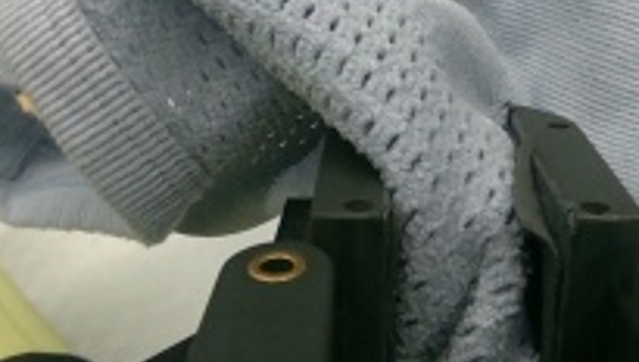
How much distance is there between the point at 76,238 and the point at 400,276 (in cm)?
26.4

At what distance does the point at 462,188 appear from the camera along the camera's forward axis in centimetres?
9.3

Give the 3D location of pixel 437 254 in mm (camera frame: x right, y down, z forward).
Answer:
(16, 10, 90)

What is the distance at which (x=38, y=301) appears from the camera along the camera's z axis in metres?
0.303

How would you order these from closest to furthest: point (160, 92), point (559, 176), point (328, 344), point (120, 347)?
1. point (328, 344)
2. point (559, 176)
3. point (160, 92)
4. point (120, 347)

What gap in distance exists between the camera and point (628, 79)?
0.124 metres

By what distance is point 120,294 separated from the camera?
29.5 centimetres

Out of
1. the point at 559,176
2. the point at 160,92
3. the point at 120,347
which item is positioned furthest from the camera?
the point at 120,347

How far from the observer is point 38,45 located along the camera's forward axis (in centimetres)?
10.7

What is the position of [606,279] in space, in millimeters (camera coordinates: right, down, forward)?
(35, 12, 78)

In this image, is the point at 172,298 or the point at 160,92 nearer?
the point at 160,92

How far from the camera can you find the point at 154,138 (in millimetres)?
114

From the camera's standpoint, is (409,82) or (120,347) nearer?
(409,82)

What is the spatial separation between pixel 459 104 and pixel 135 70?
0.166 feet

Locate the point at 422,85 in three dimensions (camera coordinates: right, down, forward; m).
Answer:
(0.015, -0.013, 0.095)

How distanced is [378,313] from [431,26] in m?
0.044

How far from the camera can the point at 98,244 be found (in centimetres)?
32.0

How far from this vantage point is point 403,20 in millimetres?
98

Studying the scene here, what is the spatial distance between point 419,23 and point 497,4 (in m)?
0.043

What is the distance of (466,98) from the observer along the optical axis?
0.108m

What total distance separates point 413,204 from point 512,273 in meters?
0.017

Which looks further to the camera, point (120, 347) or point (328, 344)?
point (120, 347)
